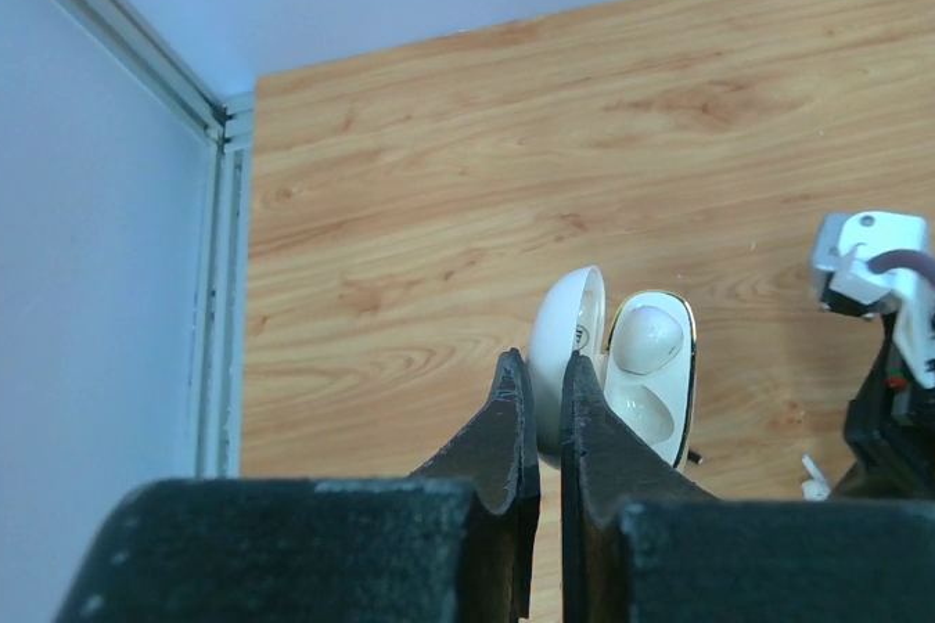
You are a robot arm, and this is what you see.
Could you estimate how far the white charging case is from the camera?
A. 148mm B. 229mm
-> A.
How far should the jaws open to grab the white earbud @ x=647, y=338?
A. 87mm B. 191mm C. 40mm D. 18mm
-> D.
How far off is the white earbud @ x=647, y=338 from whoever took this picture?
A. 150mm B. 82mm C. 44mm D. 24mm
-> A.
